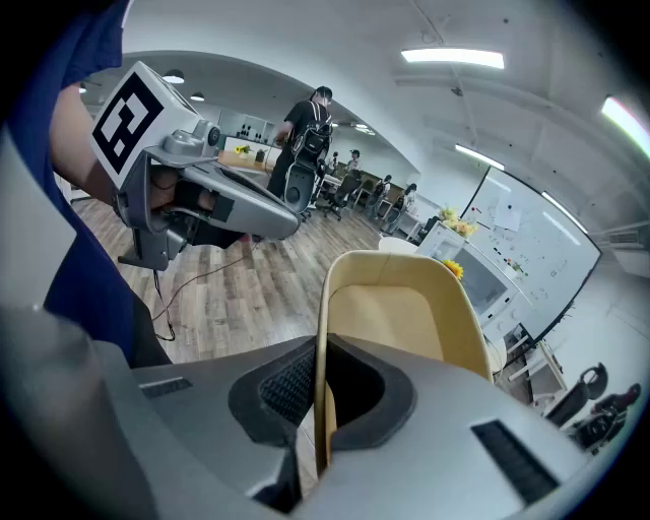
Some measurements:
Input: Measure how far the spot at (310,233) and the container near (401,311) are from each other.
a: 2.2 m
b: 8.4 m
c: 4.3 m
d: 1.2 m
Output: a
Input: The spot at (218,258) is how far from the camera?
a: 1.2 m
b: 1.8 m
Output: a
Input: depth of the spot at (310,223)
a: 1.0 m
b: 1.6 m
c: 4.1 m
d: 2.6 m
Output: d
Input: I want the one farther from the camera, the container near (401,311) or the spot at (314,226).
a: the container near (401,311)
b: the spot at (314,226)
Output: b
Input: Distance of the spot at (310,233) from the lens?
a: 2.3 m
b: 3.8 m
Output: a
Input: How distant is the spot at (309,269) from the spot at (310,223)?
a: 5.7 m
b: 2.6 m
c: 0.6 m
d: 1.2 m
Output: d
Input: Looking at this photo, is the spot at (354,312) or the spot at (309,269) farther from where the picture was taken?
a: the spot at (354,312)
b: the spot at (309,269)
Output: b
